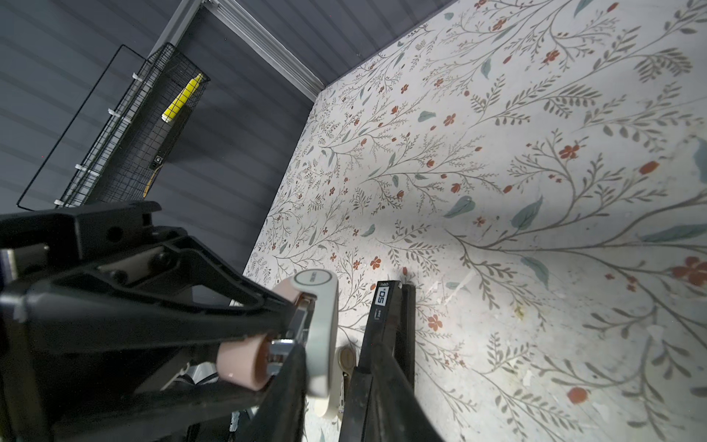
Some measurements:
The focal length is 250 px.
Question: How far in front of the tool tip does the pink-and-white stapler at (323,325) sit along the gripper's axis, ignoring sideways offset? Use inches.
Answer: 0.4 inches

